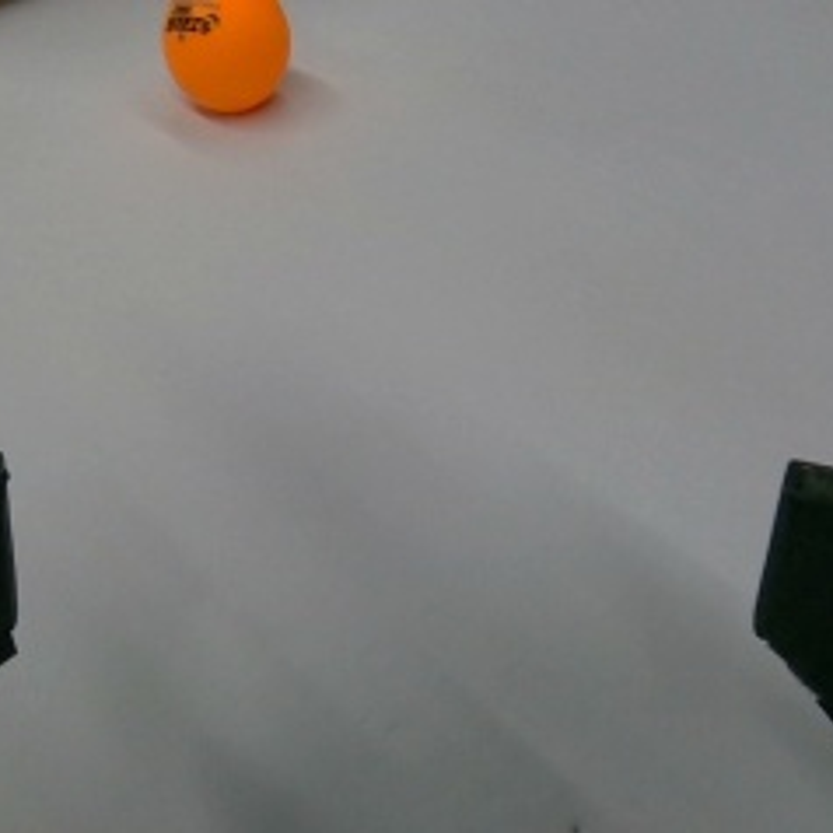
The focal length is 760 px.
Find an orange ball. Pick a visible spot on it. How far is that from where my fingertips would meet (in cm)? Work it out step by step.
Where the fingertips would meet: at (367, 464), depth: about 11.2 cm
Orange ball: at (229, 36), depth: about 22.2 cm
Ahead = object depth - fingertip depth = 22.2 - 11.2 = 11.0 cm
Right of the fingertips: about -3.2 cm
Down from the fingertips: about -11.9 cm
Distance = sqrt(ahead^2 + right^2 + down^2) = sqrt(11.0^2 + (-3.2)^2 + (-11.9)^2) = 16.5 cm
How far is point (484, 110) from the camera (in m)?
0.246
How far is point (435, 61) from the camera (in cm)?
26.9
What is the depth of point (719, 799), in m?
0.118
